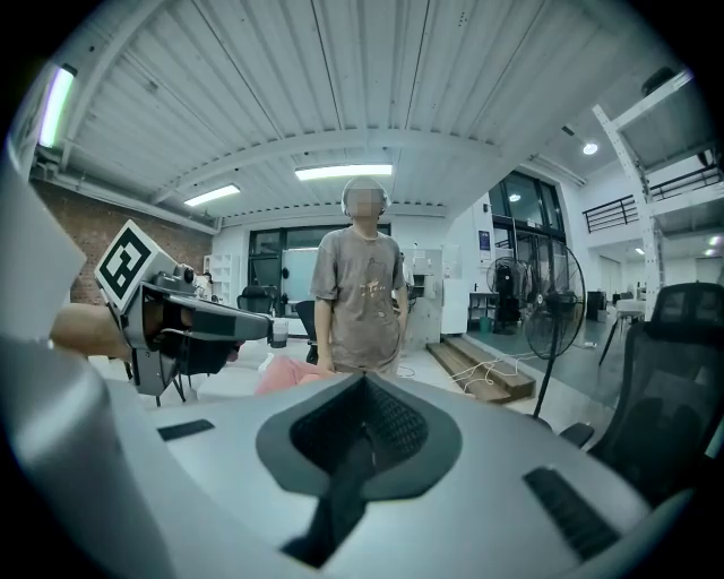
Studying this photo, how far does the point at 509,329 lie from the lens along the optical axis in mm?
2905

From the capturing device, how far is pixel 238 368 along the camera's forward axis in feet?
3.886

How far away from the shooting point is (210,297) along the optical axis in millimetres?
3274

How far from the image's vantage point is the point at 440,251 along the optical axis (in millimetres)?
3099

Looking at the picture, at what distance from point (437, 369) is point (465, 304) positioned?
4.747 feet

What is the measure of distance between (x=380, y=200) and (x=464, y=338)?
10.235 feet

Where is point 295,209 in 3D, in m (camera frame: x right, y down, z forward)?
(-1.617, -1.818, 3.610)

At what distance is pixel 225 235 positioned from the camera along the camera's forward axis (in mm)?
3735

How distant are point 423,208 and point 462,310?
7.509 ft

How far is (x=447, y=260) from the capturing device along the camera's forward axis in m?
3.204

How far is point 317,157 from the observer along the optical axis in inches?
80.29

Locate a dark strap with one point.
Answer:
(337, 489)

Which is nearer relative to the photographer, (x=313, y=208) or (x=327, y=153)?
(x=327, y=153)

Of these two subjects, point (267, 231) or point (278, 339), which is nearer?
point (278, 339)

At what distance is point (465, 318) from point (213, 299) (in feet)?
18.192

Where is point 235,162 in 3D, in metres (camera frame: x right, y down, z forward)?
(-1.741, -1.691, 1.655)

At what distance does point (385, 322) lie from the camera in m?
0.767
